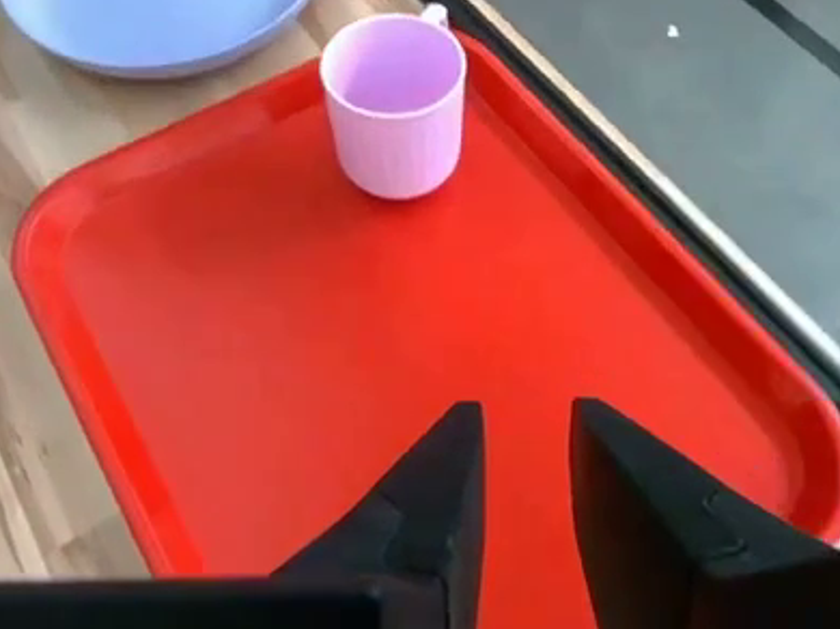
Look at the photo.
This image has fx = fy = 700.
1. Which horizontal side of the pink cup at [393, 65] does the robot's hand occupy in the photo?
right
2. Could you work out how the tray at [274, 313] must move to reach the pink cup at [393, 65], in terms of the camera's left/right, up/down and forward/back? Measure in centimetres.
right: 7.3 cm / up: 15.9 cm / forward: 1.1 cm
